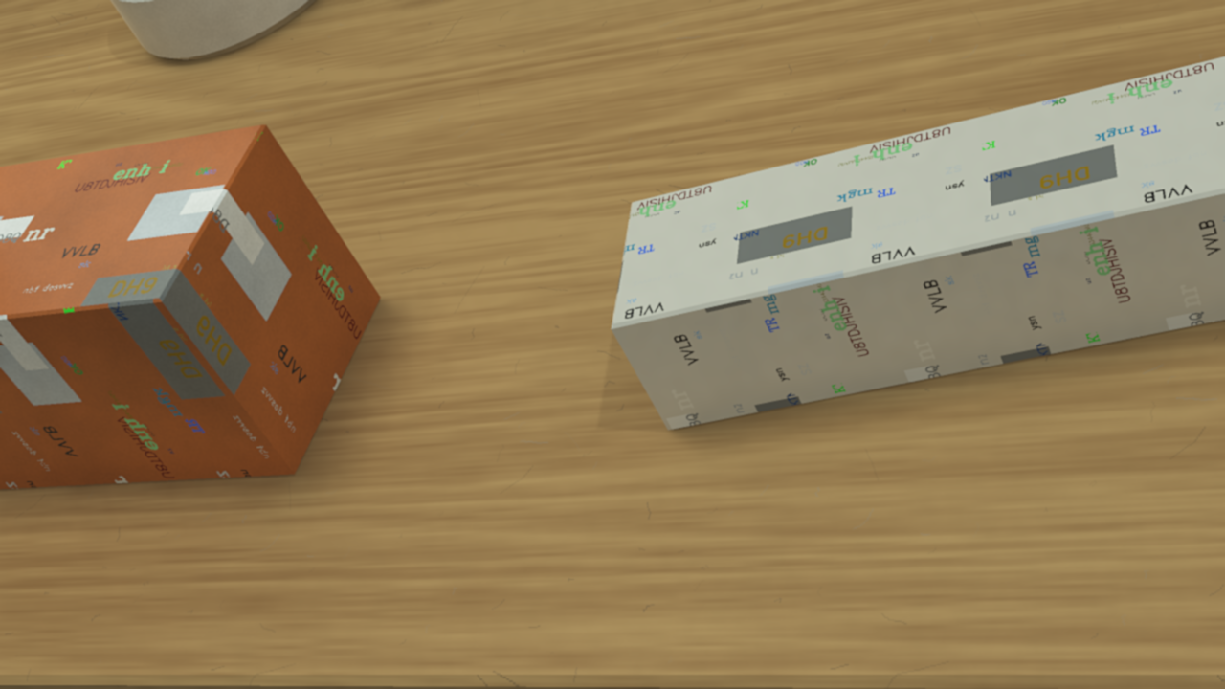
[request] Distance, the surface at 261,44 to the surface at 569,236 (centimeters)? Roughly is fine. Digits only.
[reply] 22
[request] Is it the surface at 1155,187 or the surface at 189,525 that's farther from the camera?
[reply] surface at 189,525
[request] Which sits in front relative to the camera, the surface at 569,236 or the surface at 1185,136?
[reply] surface at 1185,136
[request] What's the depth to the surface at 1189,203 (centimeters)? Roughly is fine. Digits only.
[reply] 40
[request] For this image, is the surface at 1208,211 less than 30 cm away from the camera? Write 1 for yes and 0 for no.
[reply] 0
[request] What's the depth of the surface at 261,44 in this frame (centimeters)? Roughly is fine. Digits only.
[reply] 71
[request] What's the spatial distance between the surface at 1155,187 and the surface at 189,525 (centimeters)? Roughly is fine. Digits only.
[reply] 27
